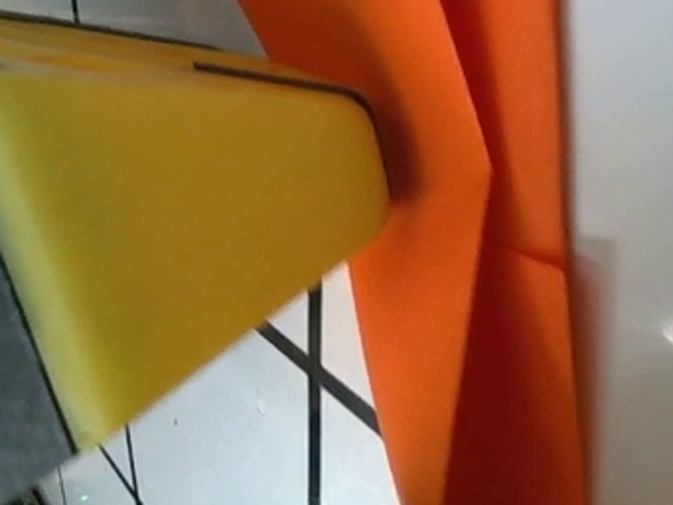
**Question:** Please determine how far apart point (178, 72) and point (557, 123) are.
a. 1.8 centimeters
b. 2.6 centimeters
c. 3.8 centimeters
**Answer:** c

**Question:** Point (557, 123) is how far from the camera?
a. 13.1 centimeters
b. 7.2 centimeters
c. 23.8 centimeters
d. 43.0 centimeters
**Answer:** b

**Question:** Range to point (178, 73)?
a. 7.8 centimeters
b. 2.7 centimeters
c. 13.2 centimeters
d. 4.6 centimeters
**Answer:** a

**Question:** Is point (537, 176) out past 11 centimeters from the camera?
a. No
b. Yes
**Answer:** a

**Question:** Roughly how far is point (660, 127) from point (537, 176) in the actual scene in cm?
**Answer:** 1.3 centimeters

**Question:** Tell me how far into the scene point (178, 72) sits, measured from the camera.
a. 5.3 centimeters
b. 8.0 centimeters
c. 3.6 centimeters
d. 12.0 centimeters
**Answer:** b

